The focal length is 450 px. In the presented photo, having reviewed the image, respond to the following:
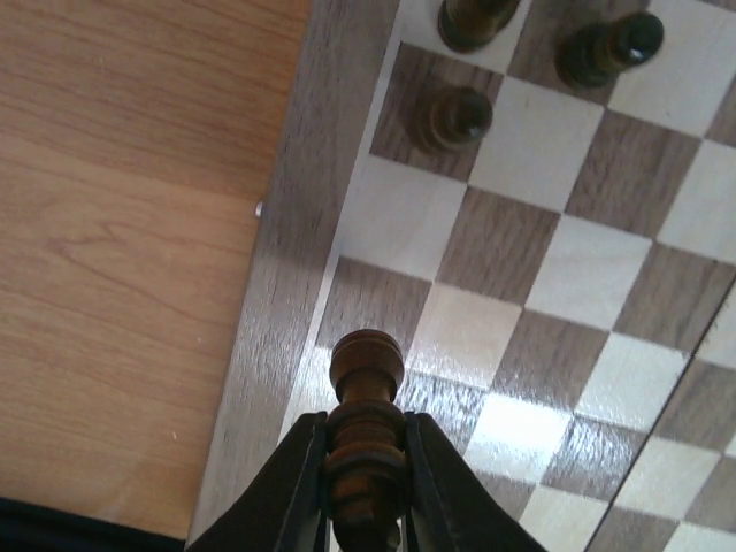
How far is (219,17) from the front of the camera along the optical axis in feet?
0.46

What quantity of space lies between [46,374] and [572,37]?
0.703 ft

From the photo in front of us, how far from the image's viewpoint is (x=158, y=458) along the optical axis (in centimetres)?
18.7

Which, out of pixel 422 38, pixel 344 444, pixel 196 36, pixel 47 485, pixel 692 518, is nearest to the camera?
pixel 344 444

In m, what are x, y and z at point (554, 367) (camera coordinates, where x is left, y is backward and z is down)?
(-0.062, -0.146, 0.029)

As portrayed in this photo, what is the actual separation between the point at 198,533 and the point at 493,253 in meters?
0.15

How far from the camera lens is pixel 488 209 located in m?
0.13

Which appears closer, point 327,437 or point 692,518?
point 327,437

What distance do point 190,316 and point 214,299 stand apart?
1.2 centimetres

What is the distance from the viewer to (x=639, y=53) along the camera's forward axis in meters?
0.10

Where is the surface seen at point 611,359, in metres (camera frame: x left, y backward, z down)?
(-0.080, -0.145, 0.026)

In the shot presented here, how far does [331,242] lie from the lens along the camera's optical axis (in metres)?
0.14

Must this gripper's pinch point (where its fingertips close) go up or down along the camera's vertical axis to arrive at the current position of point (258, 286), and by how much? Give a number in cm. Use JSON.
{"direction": "up", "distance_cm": 3.2}

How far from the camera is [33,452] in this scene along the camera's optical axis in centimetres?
18.6

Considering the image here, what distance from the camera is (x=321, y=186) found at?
0.13 meters

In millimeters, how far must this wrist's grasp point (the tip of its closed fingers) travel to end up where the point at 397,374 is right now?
18

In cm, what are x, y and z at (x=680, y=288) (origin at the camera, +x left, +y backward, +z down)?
(-9.8, -13.8, 0.3)

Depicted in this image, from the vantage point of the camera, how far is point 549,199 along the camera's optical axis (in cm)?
13.1

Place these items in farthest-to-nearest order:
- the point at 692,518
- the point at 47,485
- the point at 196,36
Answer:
the point at 47,485 → the point at 692,518 → the point at 196,36

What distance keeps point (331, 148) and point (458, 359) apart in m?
0.08

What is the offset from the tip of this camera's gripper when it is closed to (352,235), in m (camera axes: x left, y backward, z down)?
(0.004, -0.039, -0.047)

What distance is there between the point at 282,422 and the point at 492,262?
0.287 feet

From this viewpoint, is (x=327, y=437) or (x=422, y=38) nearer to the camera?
(x=327, y=437)

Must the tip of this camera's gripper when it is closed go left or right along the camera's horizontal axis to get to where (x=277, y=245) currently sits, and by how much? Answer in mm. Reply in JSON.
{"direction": "left", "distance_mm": 27}

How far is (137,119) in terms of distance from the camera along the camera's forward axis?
0.15 meters

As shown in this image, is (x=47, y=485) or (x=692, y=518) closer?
(x=692, y=518)

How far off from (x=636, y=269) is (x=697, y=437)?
0.07 metres
